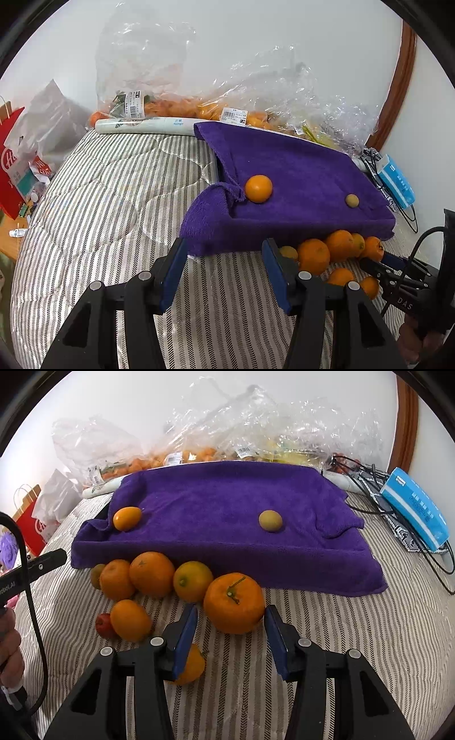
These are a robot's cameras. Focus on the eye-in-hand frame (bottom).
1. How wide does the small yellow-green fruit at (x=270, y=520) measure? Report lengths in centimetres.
roughly 2.6 cm
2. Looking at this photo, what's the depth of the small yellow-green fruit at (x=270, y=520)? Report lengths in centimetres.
roughly 17.8 cm
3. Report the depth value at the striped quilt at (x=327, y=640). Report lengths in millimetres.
roughly 115 mm
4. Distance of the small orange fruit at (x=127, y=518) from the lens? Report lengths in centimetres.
roughly 19.6 cm
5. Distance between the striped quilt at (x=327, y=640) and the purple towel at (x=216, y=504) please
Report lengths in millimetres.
roughly 208 mm
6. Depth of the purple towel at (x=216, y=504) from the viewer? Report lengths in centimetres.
roughly 23.1 cm
